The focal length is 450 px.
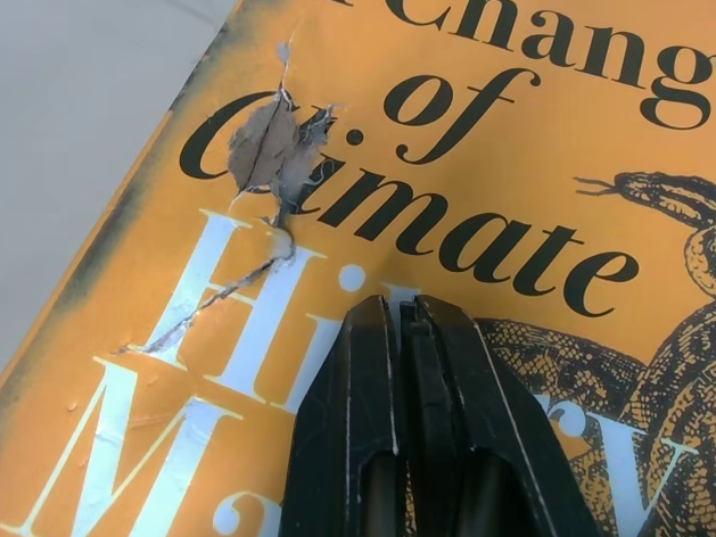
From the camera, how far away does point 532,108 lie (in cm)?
11.7

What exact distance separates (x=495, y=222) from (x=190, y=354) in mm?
77

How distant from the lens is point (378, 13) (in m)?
0.13

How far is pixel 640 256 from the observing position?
0.342 ft

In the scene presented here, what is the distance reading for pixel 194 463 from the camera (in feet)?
0.31

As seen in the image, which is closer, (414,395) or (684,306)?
(414,395)

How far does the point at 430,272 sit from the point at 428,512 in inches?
2.07

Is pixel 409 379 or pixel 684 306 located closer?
pixel 409 379

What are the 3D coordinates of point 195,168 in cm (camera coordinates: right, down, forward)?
(-4.2, -2.5, 11.4)

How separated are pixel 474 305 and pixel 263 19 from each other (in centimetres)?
9.9

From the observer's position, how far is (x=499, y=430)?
0.06 metres

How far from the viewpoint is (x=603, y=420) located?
94 mm

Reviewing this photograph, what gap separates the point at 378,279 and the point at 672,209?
0.238 ft

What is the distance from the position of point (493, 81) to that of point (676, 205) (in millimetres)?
55

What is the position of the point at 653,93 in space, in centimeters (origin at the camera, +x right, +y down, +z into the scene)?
(7.6, -4.5, 11.5)

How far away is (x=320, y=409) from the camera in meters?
0.06

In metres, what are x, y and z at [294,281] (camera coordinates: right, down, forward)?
(-0.015, 0.003, 0.106)

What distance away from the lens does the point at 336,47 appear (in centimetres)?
12.5

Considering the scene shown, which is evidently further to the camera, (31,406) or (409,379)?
(31,406)

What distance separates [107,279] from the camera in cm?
10.7
